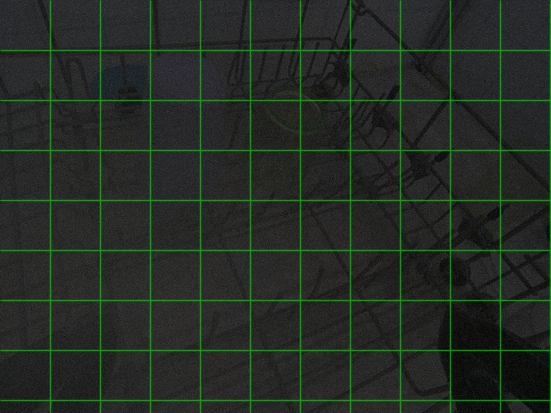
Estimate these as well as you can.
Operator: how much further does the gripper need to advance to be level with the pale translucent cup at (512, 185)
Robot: 30.8 cm.
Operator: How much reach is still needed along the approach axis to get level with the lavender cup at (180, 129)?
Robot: 19.3 cm.
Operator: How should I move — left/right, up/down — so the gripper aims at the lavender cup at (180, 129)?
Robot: Left 7.5 cm, up 0.6 cm.
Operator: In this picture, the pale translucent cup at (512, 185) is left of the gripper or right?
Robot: Right.
